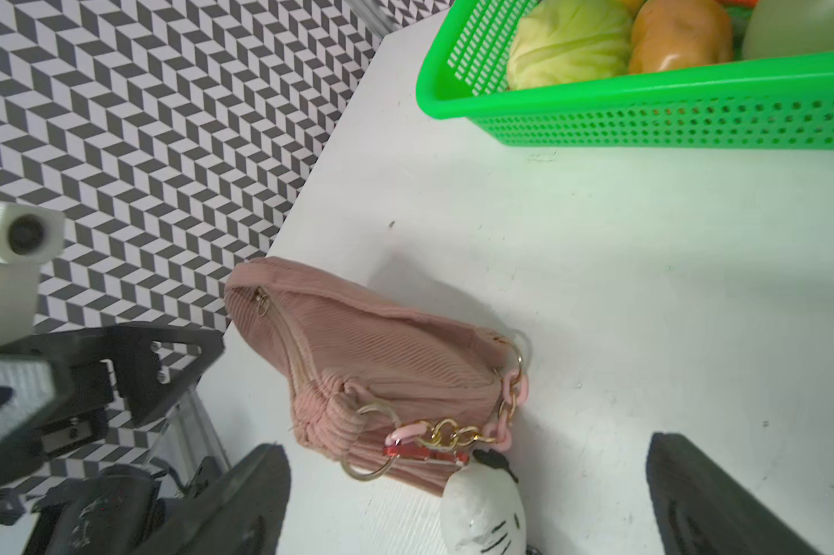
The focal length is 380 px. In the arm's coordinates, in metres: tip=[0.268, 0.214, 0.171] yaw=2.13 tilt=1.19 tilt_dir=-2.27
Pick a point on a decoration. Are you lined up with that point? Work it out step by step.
Decoration: at (483, 517)
Spot straight below the gripper: (628, 492)
Error right in the picture ≈ -0.062 m
Error up in the picture ≈ -0.011 m
Picture right, in the arm's axes = (cos(yaw), sin(yaw)) = (cos(2.13), sin(2.13)) = (-0.531, 0.848)
Picture up, in the arm's axes = (-sin(yaw), cos(yaw)) = (-0.848, -0.531)
Move = error right × picture right + error up × picture up = -0.062 × (-0.531, 0.848) + (-0.011) × (-0.848, -0.531) = (0.042, -0.047) m
New position = tip + move = (0.268, 0.214) + (0.042, -0.047) = (0.310, 0.167) m
Length of the move = √(0.042² + (-0.047)²) = 0.063 m
Lined up (within 0.02 m)? 0.063 ≥ 0.02, so no
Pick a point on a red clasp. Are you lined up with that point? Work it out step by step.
Red clasp: at (419, 454)
Spot straight below the gripper: (628, 492)
Error right in the picture ≈ -0.091 m
Error up in the picture ≈ 0.015 m
Picture right, in the arm's axes = (cos(yaw), sin(yaw)) = (cos(2.13), sin(2.13)) = (-0.531, 0.848)
Picture up, in the arm's axes = (-sin(yaw), cos(yaw)) = (-0.848, -0.531)
Move = error right × picture right + error up × picture up = -0.091 × (-0.531, 0.848) + 0.015 × (-0.848, -0.531) = (0.036, -0.085) m
New position = tip + move = (0.268, 0.214) + (0.036, -0.085) = (0.304, 0.129) m
Length of the move = √(0.036² + (-0.085)²) = 0.092 m
Lined up (within 0.02 m)? 0.092 ≥ 0.02, so no
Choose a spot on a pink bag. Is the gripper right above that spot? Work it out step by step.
Pink bag: at (370, 352)
Spot straight below the gripper: (628, 492)
Error right in the picture ≈ -0.109 m
Error up in the picture ≈ 0.066 m
Picture right, in the arm's axes = (cos(yaw), sin(yaw)) = (cos(2.13), sin(2.13)) = (-0.531, 0.848)
Picture up, in the arm's axes = (-sin(yaw), cos(yaw)) = (-0.848, -0.531)
Move = error right × picture right + error up × picture up = -0.109 × (-0.531, 0.848) + 0.066 × (-0.848, -0.531) = (0.002, -0.127) m
New position = tip + move = (0.268, 0.214) + (0.002, -0.127) = (0.270, 0.087) m
Length of the move = √(0.002² + (-0.127)²) = 0.127 m
Lined up (within 0.02 m)? 0.127 ≥ 0.02, so no
